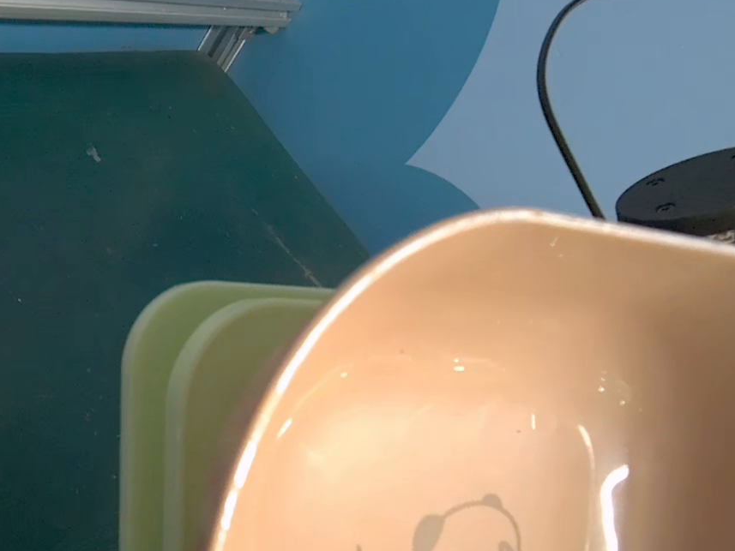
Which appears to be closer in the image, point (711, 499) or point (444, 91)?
point (711, 499)

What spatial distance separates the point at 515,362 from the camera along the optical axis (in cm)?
14.9

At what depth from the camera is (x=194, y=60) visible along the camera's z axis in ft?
2.043

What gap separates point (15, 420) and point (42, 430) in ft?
0.052

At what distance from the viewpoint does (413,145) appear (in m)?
0.667

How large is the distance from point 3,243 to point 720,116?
0.563 metres

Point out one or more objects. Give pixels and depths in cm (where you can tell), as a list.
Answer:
- scale [154,422]
- dish [493,464]: 15.3 cm

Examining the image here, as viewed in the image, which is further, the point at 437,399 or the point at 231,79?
the point at 231,79

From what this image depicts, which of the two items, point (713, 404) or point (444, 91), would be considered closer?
point (713, 404)

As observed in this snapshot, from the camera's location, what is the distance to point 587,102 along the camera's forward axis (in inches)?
24.08

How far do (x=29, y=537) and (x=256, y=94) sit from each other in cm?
56.6

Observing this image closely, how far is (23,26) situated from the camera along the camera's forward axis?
421 millimetres

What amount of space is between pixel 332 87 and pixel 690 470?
575 mm

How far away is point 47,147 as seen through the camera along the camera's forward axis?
1.304 feet

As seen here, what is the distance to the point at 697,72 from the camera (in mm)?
581

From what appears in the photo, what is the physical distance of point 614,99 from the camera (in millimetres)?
605

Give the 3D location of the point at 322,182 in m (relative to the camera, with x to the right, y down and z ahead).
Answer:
(-0.061, -0.099, 0.706)

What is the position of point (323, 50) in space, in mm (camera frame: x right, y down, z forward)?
(-57, -226, 672)
